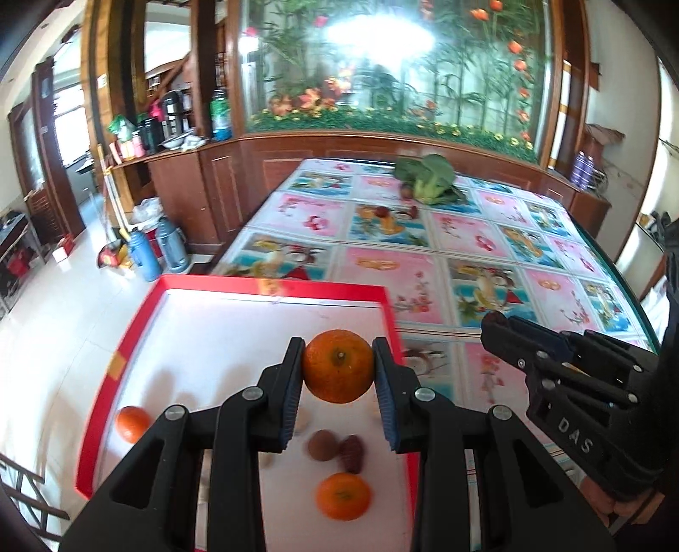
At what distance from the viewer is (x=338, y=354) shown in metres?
0.100

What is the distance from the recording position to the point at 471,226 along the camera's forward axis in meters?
0.431

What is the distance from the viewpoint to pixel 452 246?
0.377 m

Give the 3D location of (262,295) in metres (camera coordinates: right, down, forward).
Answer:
(-0.079, 0.016, 0.268)

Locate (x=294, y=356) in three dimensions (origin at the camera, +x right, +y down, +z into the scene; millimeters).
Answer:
(-17, 31, 102)

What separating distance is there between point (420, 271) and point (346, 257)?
10.0 centimetres

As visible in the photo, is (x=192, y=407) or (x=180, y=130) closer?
(x=192, y=407)

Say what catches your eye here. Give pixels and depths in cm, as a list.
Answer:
- leafy green vegetable (429, 181): 45.5 cm
- round orange (338, 365): 9.8 cm
- red box (238, 323): 24.7 cm

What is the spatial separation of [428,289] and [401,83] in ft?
4.105

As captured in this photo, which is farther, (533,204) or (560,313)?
(533,204)

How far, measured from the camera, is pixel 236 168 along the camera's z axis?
4.276 ft

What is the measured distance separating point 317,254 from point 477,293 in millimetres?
220

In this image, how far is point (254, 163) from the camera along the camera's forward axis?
130.6 cm

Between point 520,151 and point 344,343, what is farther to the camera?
point 520,151

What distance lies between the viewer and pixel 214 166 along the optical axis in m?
1.234

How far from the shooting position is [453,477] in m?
0.044

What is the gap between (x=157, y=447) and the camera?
0.049m

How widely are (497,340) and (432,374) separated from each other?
0.108m
